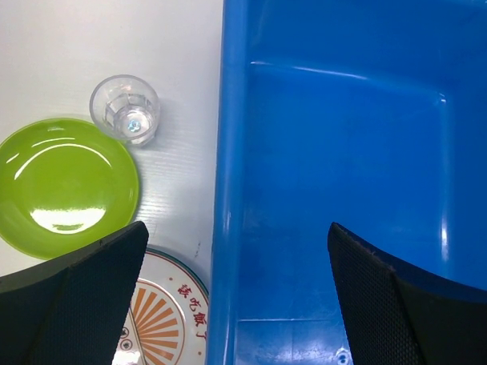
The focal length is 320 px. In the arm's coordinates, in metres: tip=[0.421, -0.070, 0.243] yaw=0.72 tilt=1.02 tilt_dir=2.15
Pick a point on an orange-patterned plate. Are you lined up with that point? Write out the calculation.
Orange-patterned plate: at (162, 343)
Where the gripper would land if it went straight down: (213, 228)
Offset right in the picture ≈ -0.039 m
Offset up in the picture ≈ -0.129 m
Picture right, in the arm's axes = (cos(yaw), sin(yaw)) = (cos(0.72), sin(0.72)) = (0.752, 0.659)
Picture up, in the arm's axes = (-sin(yaw), cos(yaw)) = (-0.659, 0.752)
Move = offset right × picture right + offset up × picture up = -0.039 × (0.752, 0.659) + (-0.129) × (-0.659, 0.752) = (0.056, -0.123) m
Target = tip + move = (0.421, -0.070) + (0.056, -0.123) = (0.477, -0.193) m
Length of the move = √(0.056² + (-0.123)²) = 0.135 m
Lined up (within 0.02 m)? 0.135 ≥ 0.02, so no
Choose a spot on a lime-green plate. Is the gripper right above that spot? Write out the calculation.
Lime-green plate: at (66, 185)
Where the gripper would land if it went straight down: (213, 228)
Offset right in the picture ≈ -0.148 m
Offset up in the picture ≈ 0.046 m
Picture right, in the arm's axes = (cos(yaw), sin(yaw)) = (cos(0.72), sin(0.72)) = (0.752, 0.659)
Picture up, in the arm's axes = (-sin(yaw), cos(yaw)) = (-0.659, 0.752)
Move = offset right × picture right + offset up × picture up = -0.148 × (0.752, 0.659) + 0.046 × (-0.659, 0.752) = (-0.142, -0.063) m
Target = tip + move = (0.421, -0.070) + (-0.142, -0.063) = (0.279, -0.133) m
Length of the move = √((-0.142)² + (-0.063)²) = 0.155 m
Lined up (within 0.02 m)? 0.155 ≥ 0.02, so no
